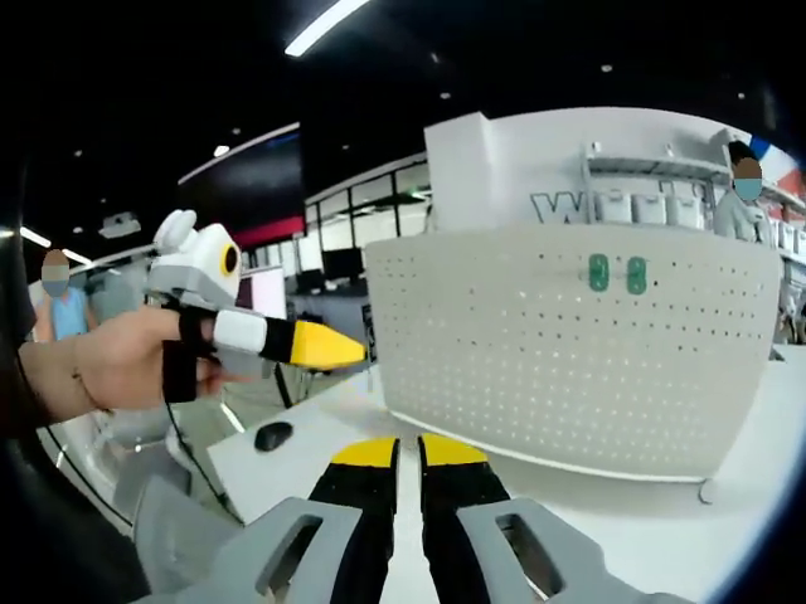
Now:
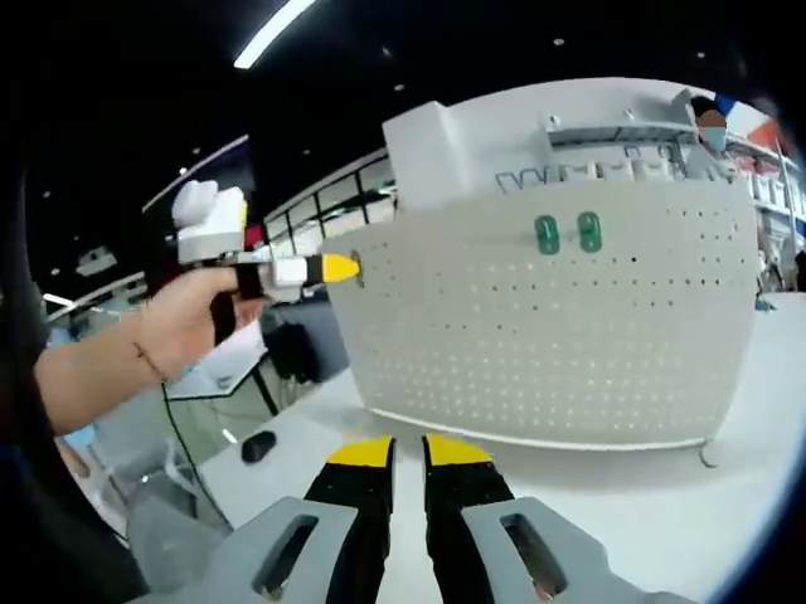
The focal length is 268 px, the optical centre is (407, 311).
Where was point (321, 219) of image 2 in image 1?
[352, 214]
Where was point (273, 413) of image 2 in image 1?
[287, 403]
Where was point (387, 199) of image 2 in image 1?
[421, 203]
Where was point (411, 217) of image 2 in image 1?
[467, 234]
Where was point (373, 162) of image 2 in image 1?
[410, 166]
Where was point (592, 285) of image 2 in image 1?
[621, 323]
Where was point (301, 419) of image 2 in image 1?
[319, 413]
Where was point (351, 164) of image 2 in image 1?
[388, 164]
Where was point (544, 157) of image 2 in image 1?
[581, 182]
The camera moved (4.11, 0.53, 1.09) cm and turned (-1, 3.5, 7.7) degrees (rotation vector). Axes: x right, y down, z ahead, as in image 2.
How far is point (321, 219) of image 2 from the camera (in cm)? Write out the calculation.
Same point in image 1: (352, 214)
Lens distortion: too large to triangulate
Depth ≈ 446.2 cm
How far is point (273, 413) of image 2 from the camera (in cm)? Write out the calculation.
Same point in image 1: (287, 403)
Lens distortion: too large to triangulate
Depth ≈ 91.2 cm
